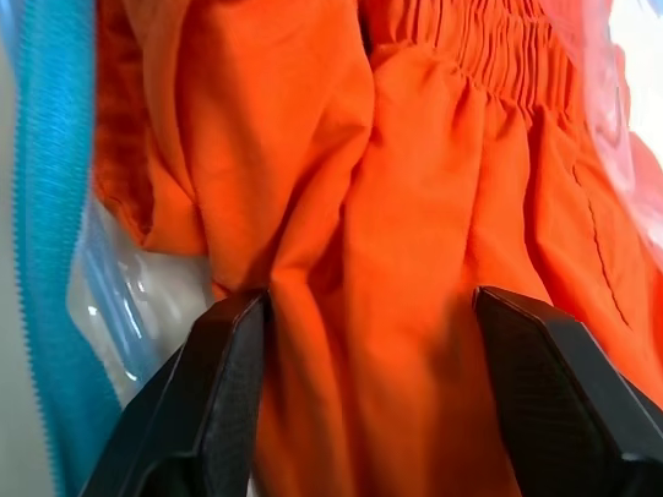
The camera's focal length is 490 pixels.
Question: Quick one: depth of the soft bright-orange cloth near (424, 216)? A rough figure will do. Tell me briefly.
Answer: I'd say 104 mm.

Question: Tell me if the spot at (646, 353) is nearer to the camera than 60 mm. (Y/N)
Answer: N.

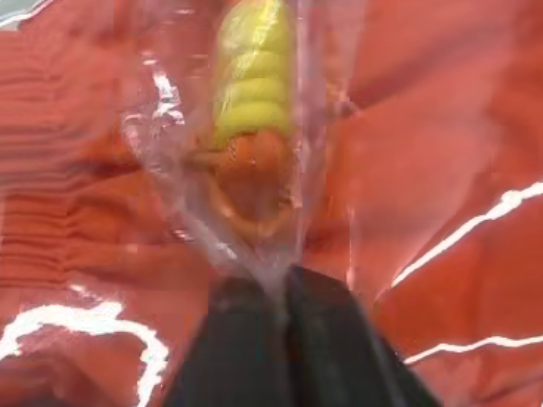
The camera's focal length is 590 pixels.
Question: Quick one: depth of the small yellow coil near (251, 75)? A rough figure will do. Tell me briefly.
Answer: I'd say 110 mm.

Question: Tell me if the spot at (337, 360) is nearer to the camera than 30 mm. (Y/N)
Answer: N.

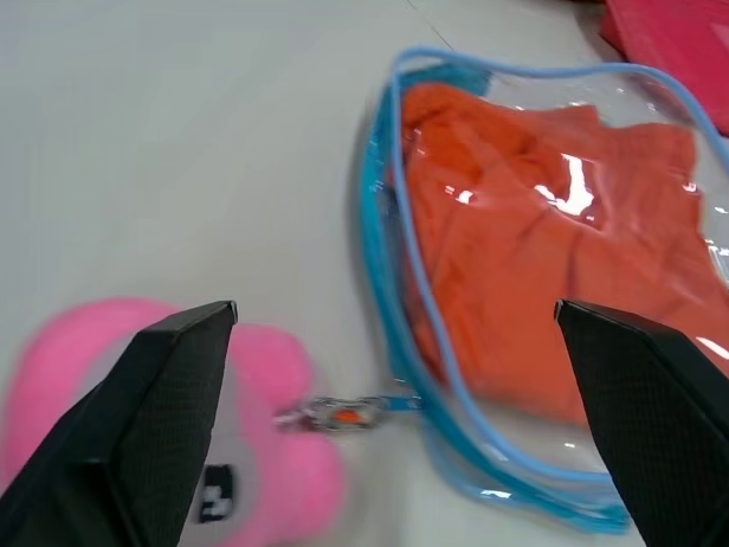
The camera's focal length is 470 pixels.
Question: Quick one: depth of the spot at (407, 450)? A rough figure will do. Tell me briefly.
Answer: I'd say 171 mm.

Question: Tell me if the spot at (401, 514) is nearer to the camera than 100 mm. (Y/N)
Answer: N.

